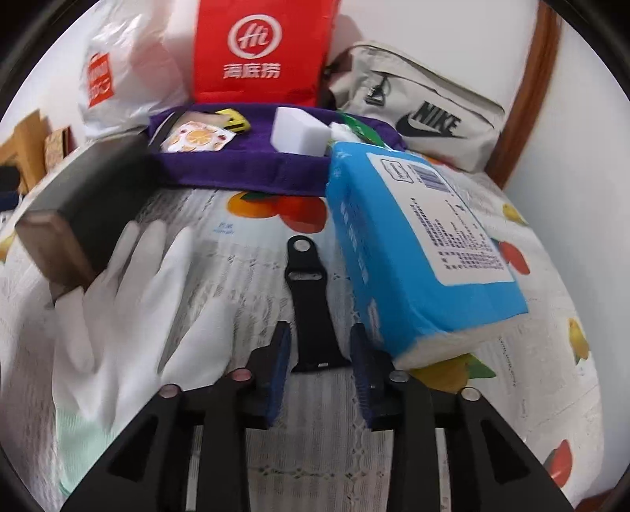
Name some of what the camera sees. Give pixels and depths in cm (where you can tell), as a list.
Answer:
- red bag (260, 51)
- black rubber strap (311, 311): 13.9 cm

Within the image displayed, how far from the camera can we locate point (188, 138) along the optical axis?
20.4cm

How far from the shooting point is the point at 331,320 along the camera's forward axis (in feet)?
0.449

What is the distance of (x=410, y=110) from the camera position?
0.314 m

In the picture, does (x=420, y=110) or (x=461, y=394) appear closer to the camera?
(x=461, y=394)

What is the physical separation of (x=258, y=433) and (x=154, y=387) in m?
0.057

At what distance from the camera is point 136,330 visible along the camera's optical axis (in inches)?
4.19

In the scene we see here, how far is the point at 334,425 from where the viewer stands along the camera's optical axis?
9.8 cm

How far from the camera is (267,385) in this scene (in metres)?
0.073

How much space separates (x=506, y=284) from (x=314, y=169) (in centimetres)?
16.5

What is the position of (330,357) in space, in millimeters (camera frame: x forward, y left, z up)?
(122, -6, -47)

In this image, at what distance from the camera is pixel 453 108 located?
30.6 cm

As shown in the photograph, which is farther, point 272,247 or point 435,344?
point 272,247

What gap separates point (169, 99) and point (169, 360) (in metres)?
0.439

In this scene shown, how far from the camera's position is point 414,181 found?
5.63 inches

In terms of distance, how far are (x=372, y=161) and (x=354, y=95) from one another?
0.285 meters

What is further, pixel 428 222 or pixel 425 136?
pixel 425 136

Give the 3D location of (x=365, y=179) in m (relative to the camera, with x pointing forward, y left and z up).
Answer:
(0.134, -0.026, 0.052)
